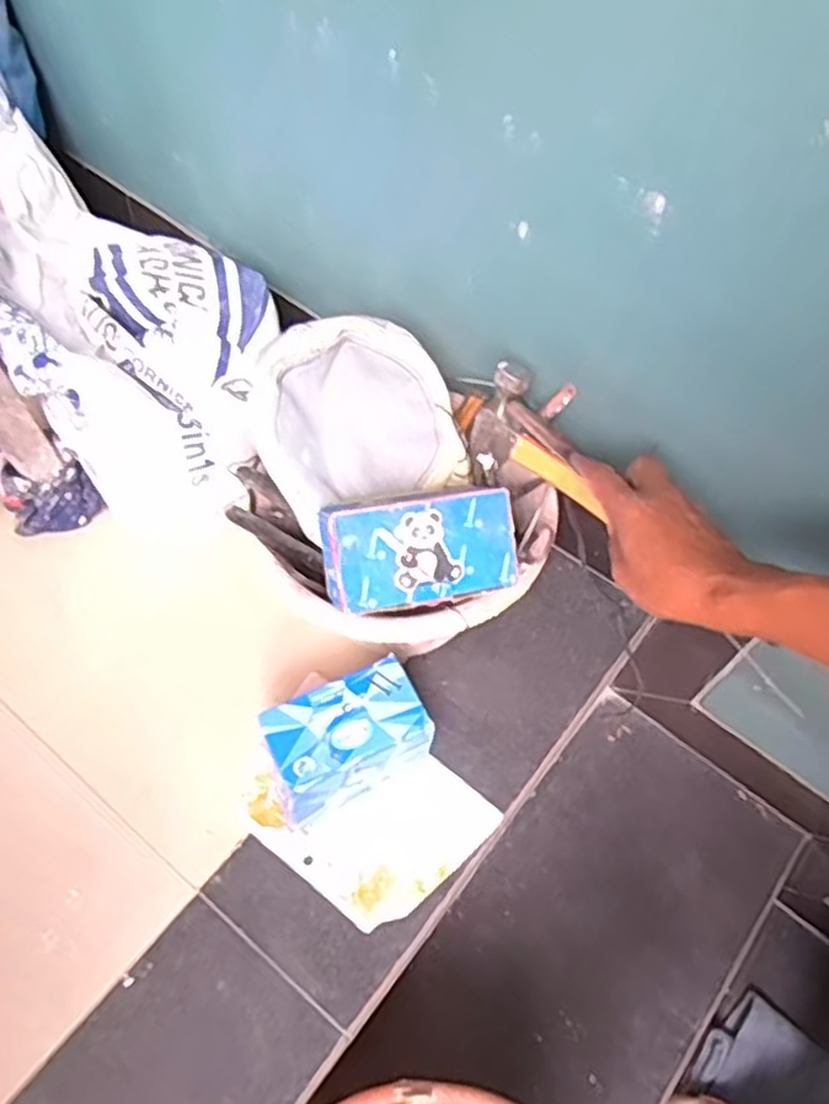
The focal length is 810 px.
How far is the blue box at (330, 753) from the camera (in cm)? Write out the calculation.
Endpoints: (249, 814), (429, 714)
True span ≈ 17.5 cm
Apparent span = √((429 - 249)² + (814 - 714)²) = 206 px
Distance = focal length × true span / apparent span = 810 × 17.5 / 206 = 68.8 cm
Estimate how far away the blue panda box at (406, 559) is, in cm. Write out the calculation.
Endpoints: (323, 566), (516, 541)
True span ≈ 15.1 cm
Apparent span = √((516 - 323)² + (566 - 541)²) = 195 px
Distance = focal length × true span / apparent span = 810 × 15.1 / 195 = 62.7 cm
